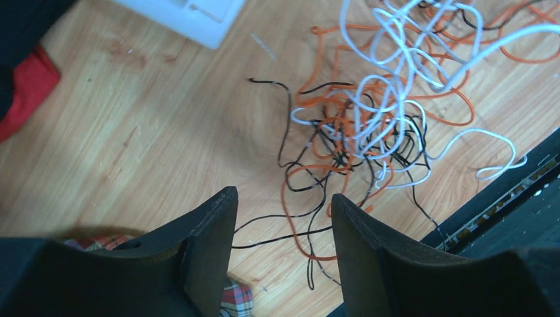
fingertips—the cloth at pixel [236, 297] distance? Round it. Reply in plain English. Straight-line range from the fingertips to the cloth at pixel [236, 297]: 16 cm.
